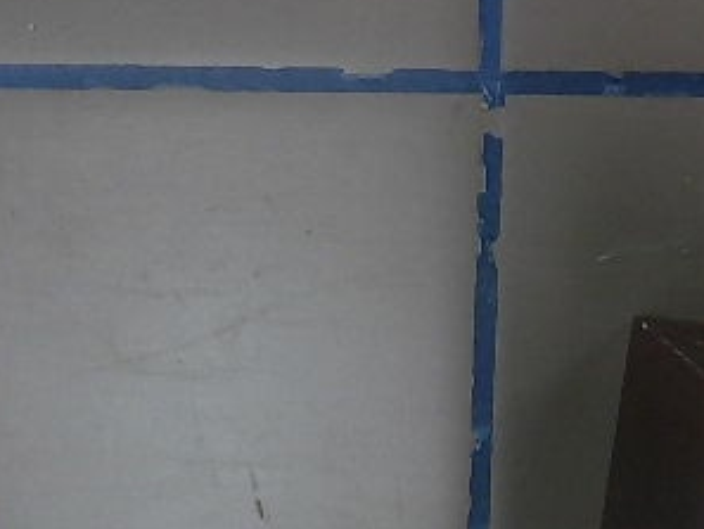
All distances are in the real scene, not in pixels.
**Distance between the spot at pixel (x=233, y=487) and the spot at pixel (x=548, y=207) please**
Roughly 0.191 m.

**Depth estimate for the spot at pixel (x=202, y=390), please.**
Roughly 0.497 m.

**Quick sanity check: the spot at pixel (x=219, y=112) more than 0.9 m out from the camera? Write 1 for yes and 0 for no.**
0

